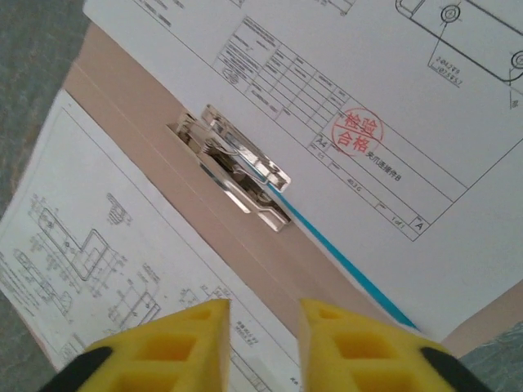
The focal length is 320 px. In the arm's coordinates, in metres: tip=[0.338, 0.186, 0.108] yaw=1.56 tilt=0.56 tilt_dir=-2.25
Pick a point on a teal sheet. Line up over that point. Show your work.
Teal sheet: at (343, 261)
Spot straight below the gripper: (338, 241)
Gap right in the image ~ 0.003 m
Gap up in the image ~ -0.011 m
Image right, in the arm's axes = (cos(yaw), sin(yaw)) = (cos(1.56), sin(1.56)) = (0.011, 1.000)
Image up, in the arm's axes = (-sin(yaw), cos(yaw)) = (-1.000, 0.011)
Move = gap right * image right + gap up * image up = 0.003 * (0.011, 1.000) + (-0.011) * (-1.000, 0.011) = (0.011, 0.003) m
New position = tip + move = (0.338, 0.186) + (0.011, 0.003) = (0.349, 0.189) m
Length of the move = sqrt(0.011**2 + 0.003**2) = 0.011 m
Lined up before moving (within 0.02 m)? 0.011 < 0.02, so yes
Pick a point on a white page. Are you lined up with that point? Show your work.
White page: at (392, 82)
Spot straight below the gripper: (338, 241)
Gap right in the image ~ 0.024 m
Gap up in the image ~ 0.081 m
Image right, in the arm's axes = (cos(yaw), sin(yaw)) = (cos(1.56), sin(1.56)) = (0.011, 1.000)
Image up, in the arm's axes = (-sin(yaw), cos(yaw)) = (-1.000, 0.011)
Move = gap right * image right + gap up * image up = 0.024 * (0.011, 1.000) + 0.081 * (-1.000, 0.011) = (-0.081, 0.025) m
New position = tip + move = (0.338, 0.186) + (-0.081, 0.025) = (0.257, 0.211) m
Length of the move = sqrt((-0.081)**2 + 0.025**2) = 0.085 m
Lined up (within 0.02 m)? 0.085 >= 0.02, so no
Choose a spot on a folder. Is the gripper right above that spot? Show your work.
Folder: at (131, 122)
Spot straight below the gripper: (338, 241)
Gap right in the image ~ -0.145 m
Gap up in the image ~ 0.068 m
Image right, in the arm's axes = (cos(yaw), sin(yaw)) = (cos(1.56), sin(1.56)) = (0.011, 1.000)
Image up, in the arm's axes = (-sin(yaw), cos(yaw)) = (-1.000, 0.011)
Move = gap right * image right + gap up * image up = -0.145 * (0.011, 1.000) + 0.068 * (-1.000, 0.011) = (-0.070, -0.144) m
New position = tip + move = (0.338, 0.186) + (-0.070, -0.144) = (0.268, 0.042) m
Length of the move = sqrt((-0.070)**2 + (-0.144)**2) = 0.160 m
Lined up (within 0.02 m)? 0.160 >= 0.02, so no
